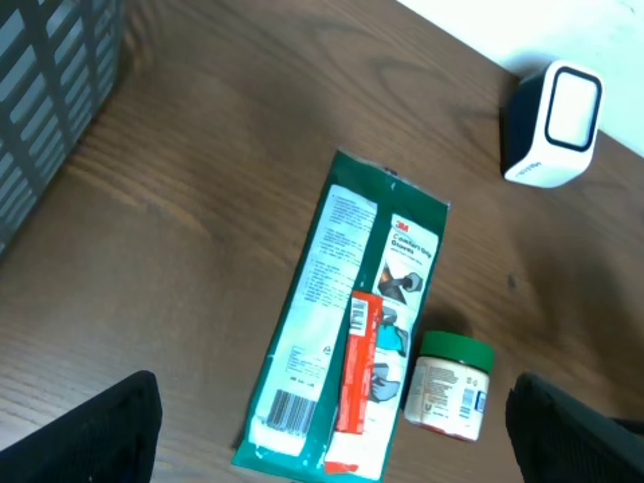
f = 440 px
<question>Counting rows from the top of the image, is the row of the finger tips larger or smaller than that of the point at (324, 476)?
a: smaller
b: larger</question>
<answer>a: smaller</answer>
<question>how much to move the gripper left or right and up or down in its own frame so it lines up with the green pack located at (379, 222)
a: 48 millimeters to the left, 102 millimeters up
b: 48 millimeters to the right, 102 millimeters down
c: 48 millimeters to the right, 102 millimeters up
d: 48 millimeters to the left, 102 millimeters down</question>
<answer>b: 48 millimeters to the right, 102 millimeters down</answer>
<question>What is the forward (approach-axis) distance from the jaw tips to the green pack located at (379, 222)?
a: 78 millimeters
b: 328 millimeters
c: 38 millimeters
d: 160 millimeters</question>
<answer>b: 328 millimeters</answer>
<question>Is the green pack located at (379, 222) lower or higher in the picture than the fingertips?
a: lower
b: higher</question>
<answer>b: higher</answer>
